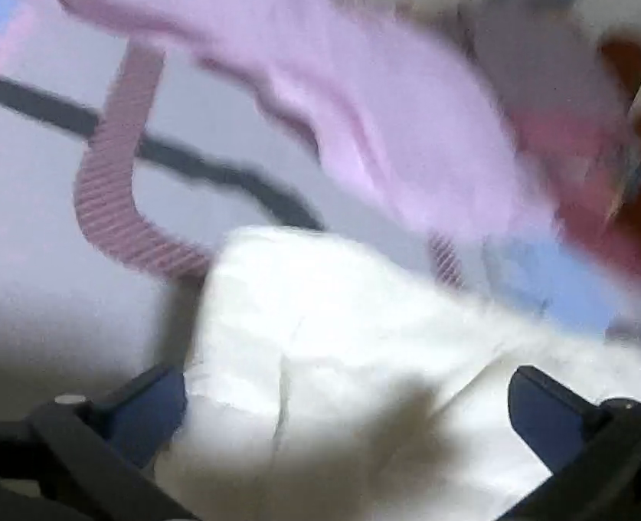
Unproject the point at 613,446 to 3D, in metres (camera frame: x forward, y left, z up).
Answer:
(0.079, -0.046, -0.030)

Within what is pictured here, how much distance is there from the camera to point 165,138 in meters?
0.287

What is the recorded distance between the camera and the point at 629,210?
1.468 m

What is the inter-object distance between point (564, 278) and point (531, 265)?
0.048 m

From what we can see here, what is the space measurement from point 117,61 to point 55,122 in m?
0.071

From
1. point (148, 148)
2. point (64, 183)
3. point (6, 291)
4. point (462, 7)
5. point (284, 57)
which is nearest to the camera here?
point (6, 291)

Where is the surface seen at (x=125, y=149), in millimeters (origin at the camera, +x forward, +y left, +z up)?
(265, 96, 53)

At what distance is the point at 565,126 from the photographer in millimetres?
1243

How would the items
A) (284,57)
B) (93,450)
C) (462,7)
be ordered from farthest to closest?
(462,7) > (284,57) > (93,450)

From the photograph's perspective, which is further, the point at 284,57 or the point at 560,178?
the point at 560,178

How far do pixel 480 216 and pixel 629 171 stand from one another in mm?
1112

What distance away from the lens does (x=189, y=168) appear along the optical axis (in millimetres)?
283

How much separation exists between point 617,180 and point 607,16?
2.346 feet

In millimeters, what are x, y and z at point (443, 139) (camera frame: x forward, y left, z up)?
(586, -129, 127)

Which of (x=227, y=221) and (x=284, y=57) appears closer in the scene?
(x=227, y=221)

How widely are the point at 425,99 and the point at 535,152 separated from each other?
28.79 inches

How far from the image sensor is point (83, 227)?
226 mm

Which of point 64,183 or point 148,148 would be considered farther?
point 148,148

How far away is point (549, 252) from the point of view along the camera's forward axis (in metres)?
0.498

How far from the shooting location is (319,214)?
320mm

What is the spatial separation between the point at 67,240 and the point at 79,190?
2.8 centimetres

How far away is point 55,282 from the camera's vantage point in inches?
8.07

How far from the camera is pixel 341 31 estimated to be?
21.31 inches
